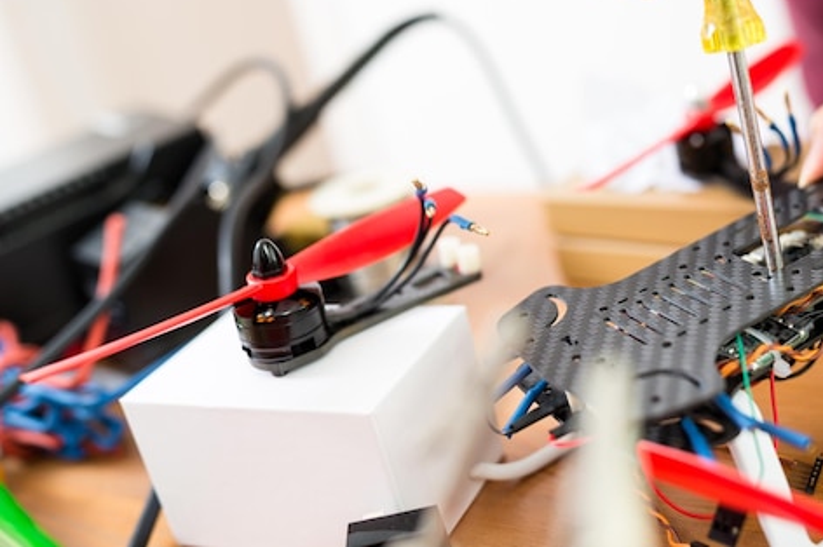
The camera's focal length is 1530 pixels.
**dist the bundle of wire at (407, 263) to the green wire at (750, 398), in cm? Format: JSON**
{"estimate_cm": 12.2}

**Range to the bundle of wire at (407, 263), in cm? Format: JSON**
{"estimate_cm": 45.9}

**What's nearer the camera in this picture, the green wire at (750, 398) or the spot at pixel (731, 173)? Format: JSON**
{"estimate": "green wire at (750, 398)"}

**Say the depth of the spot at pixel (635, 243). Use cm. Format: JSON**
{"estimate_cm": 56.8}

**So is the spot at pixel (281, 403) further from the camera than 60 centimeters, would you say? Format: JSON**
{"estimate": false}

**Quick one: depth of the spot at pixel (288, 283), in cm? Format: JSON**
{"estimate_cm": 43.2}

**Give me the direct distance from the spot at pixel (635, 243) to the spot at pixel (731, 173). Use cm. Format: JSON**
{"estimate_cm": 4.4}

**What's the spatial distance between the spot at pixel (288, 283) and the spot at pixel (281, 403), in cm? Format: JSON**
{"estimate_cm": 3.5}

